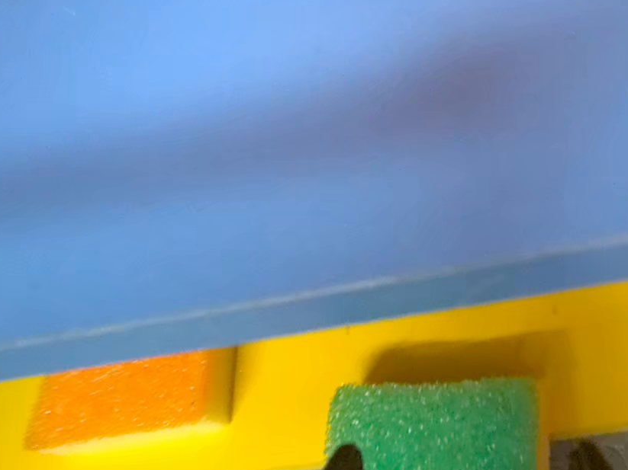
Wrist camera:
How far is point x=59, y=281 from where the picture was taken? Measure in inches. 3.6 inches
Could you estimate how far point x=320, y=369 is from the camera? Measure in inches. 8.3 inches
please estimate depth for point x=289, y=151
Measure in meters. 0.087 meters
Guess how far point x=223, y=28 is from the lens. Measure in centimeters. 10.9 centimeters
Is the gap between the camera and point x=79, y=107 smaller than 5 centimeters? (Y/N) N
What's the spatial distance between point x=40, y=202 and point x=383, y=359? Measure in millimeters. 130 millimeters
